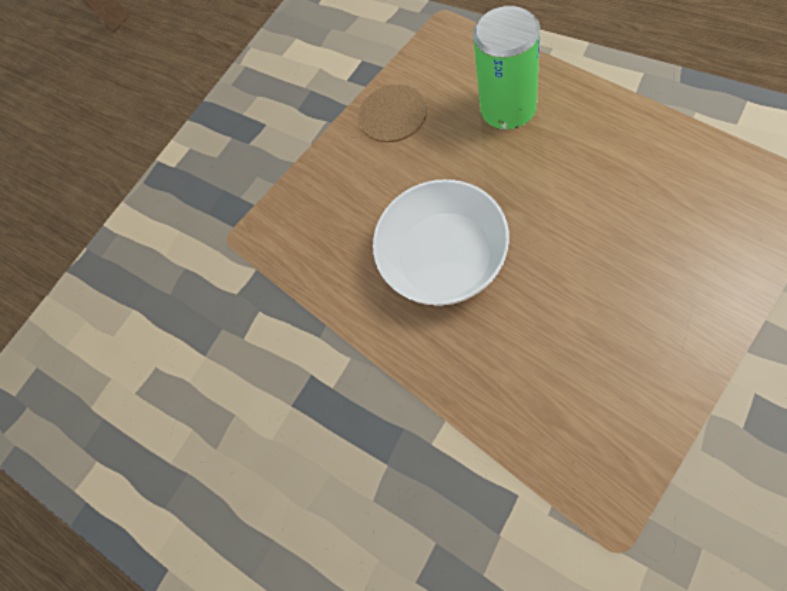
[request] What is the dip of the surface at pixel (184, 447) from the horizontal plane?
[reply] approximately 0 degrees
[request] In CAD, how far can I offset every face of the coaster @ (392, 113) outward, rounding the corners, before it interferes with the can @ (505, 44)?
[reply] approximately 6.6 centimeters
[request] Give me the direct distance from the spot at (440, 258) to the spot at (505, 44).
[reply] approximately 22.1 centimeters
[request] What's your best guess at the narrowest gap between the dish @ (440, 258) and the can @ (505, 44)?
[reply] approximately 9.9 centimeters
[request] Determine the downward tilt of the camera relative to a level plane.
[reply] approximately 67 degrees
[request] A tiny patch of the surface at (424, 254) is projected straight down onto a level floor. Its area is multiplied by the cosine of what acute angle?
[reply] approximately 0 degrees
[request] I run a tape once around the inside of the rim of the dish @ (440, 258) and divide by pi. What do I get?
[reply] approximately 13.2 centimeters
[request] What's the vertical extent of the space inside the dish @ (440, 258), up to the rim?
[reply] approximately 3.7 centimeters
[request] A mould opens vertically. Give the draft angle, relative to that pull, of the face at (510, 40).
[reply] approximately 90 degrees
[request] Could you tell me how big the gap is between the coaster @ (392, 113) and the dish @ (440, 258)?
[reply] approximately 9.9 centimeters
